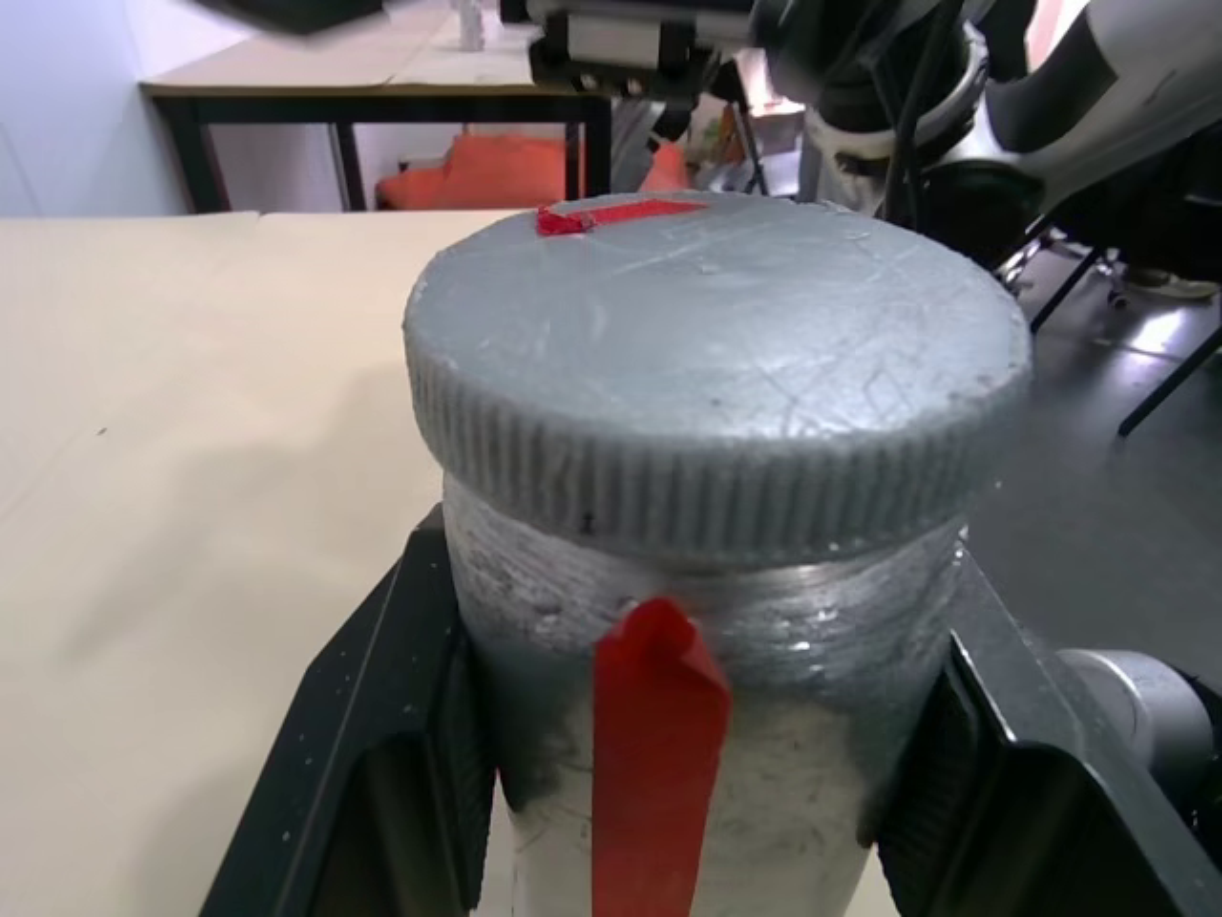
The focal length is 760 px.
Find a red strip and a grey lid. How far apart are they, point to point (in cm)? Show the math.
Red strip: pixel (642, 883), depth ≈ 6.7 cm
Grey lid: pixel (842, 362), depth ≈ 5.5 cm
Difference in the image plane ≈ 4.8 cm
Depth difference = 6.7 − 5.5 = 1.2 cm
Distance = √(difference in the image plane² + depth difference²) = √(4.8² + 1.2²) = 4.9 cm
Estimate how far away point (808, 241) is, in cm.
6.8
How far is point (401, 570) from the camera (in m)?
0.071
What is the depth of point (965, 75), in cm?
28.6
